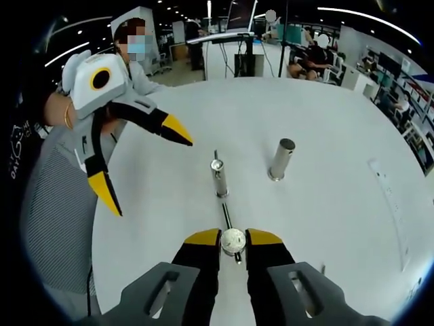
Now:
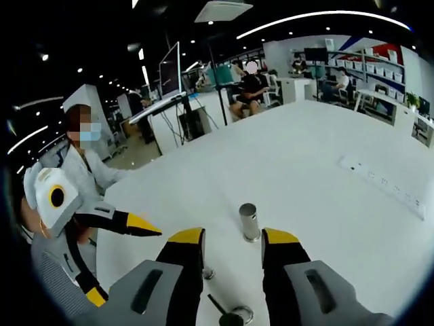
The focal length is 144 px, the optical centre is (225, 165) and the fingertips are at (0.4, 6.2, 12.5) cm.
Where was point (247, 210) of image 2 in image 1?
[287, 144]
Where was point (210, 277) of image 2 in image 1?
[223, 196]
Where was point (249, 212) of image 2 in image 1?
[289, 146]
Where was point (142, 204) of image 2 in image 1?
[181, 114]
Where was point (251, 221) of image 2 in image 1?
[285, 157]
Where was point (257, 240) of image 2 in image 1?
[278, 181]
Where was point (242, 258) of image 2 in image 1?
[259, 191]
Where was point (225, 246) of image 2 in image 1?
[248, 174]
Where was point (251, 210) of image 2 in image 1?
[290, 145]
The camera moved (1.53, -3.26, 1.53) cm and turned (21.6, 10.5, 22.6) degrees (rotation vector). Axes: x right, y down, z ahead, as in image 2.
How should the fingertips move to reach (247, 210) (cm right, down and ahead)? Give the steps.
In image 1: (287, 144)
Lens distortion: too large to triangulate
Estimated depth ≈ 15.1 cm
Right of the camera ≈ 2.3 cm
Down from the camera ≈ 4.9 cm
Offset = (right, down, depth) - fingertips = (2.3, 4.9, 15.1) - (0.4, 6.2, 12.5) = (1.9, -1.3, 2.6) cm
Between the fingers? no
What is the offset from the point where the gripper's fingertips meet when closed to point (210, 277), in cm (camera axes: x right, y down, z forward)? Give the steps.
In image 1: (223, 196)
Lens distortion: too large to triangulate
Estimated depth ≈ 14.4 cm
Right of the camera ≈ -2.0 cm
Down from the camera ≈ 14.4 cm
Offset = (right, down, depth) - fingertips = (-2.0, 14.4, 14.4) - (0.4, 6.2, 12.5) = (-2.4, 8.2, 1.9) cm
Between the fingers? no
